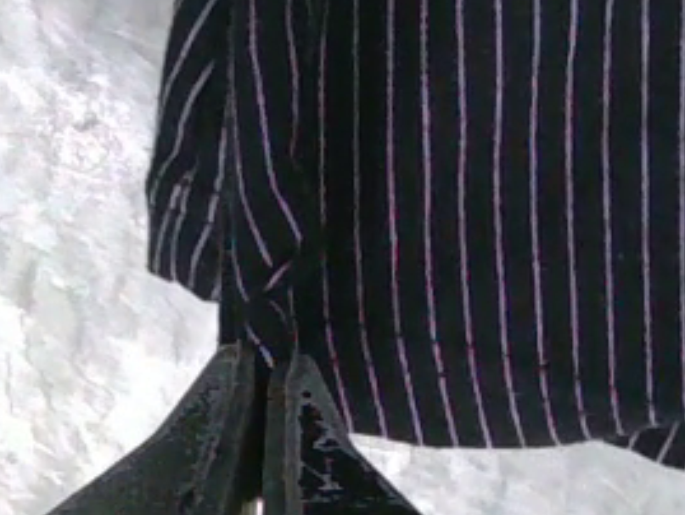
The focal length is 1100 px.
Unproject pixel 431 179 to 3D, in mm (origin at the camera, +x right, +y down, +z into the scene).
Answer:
(14, -12, 175)

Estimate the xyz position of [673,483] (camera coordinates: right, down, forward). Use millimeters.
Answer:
(59, 40, 198)

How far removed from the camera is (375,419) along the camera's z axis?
19.2 cm

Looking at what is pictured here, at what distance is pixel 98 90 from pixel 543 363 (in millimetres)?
88

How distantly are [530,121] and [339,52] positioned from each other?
0.102ft

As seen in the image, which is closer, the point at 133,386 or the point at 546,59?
the point at 546,59

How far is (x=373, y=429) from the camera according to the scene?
7.61 inches

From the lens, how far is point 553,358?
0.18m

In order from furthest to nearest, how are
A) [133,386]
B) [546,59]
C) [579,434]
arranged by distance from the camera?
[133,386] → [579,434] → [546,59]

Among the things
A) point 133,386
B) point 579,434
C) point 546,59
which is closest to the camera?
point 546,59

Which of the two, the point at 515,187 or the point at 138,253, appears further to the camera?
the point at 138,253

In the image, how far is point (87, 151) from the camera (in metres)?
0.19

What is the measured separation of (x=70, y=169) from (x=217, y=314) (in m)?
0.04

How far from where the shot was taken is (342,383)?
19.0cm

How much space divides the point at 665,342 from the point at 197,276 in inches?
3.07

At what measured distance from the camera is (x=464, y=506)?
20.7 cm

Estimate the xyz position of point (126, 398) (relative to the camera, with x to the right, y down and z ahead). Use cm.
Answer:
(-4.2, 2.7, 21.0)

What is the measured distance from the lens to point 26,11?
0.18 meters

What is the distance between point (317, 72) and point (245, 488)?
0.09 meters

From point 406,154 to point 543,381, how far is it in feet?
0.15

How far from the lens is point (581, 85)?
166mm

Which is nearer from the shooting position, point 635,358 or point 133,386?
point 635,358

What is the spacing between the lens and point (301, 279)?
0.595 feet
